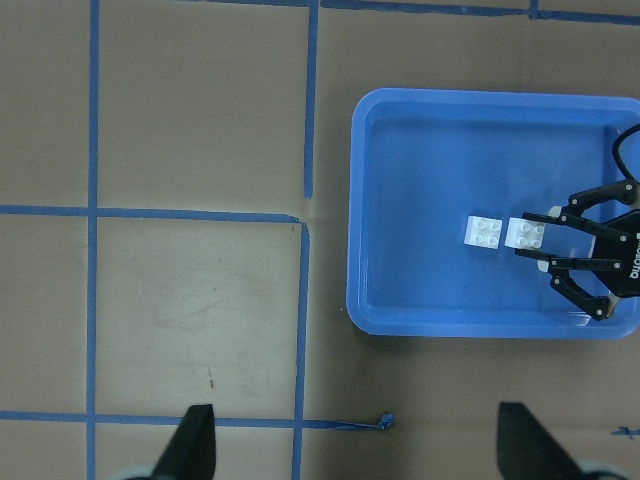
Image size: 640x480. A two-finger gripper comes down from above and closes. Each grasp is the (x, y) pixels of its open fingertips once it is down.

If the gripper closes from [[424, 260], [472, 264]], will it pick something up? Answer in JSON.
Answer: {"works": false, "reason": "misses"}

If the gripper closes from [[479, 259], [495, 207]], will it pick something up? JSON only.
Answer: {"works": true}

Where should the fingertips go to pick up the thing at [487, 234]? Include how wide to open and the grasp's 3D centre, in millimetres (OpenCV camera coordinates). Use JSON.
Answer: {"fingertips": [[455, 228], [503, 235]], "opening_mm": 56, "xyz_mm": [180, -12, 531]}

